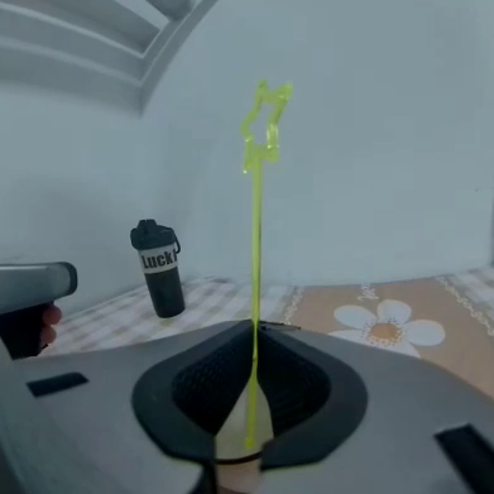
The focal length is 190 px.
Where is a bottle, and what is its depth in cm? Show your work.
Pixel: (156, 241)
Edges: (144, 273), (178, 261)
Span in the image = sqrt((178 - 144)^2 + (273 - 261)^2) = 36 px
True span ≈ 7.6 cm
Depth = focal length * true span / span in the image = 190 * 7.6 / 36 = 40.1 cm
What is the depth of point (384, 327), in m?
0.24
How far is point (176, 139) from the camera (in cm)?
60.5
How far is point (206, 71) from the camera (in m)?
0.52
